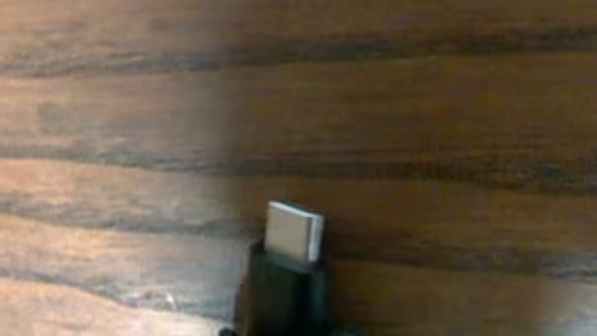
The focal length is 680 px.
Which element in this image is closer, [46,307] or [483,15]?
[483,15]

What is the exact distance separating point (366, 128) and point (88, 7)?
4.1cm

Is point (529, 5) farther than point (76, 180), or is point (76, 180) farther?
point (76, 180)

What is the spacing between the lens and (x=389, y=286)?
3.61 inches

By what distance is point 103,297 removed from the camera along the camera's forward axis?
104mm

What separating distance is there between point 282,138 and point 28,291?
0.051 meters

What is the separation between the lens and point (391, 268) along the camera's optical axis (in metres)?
0.091

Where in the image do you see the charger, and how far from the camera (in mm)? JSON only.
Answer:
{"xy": [289, 261], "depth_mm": 91}

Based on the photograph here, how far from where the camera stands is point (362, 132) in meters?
0.087

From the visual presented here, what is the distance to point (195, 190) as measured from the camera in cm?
9.5

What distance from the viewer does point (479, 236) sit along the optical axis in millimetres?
87

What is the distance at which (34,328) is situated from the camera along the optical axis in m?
0.109

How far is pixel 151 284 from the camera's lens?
10.1cm

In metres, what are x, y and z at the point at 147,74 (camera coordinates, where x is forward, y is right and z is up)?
(0.092, -0.021, 0.013)

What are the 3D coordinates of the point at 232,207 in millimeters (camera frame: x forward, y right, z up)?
(94, -9, -5)

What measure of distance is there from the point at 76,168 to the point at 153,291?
22 millimetres

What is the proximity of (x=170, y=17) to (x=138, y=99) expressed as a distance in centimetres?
1.2
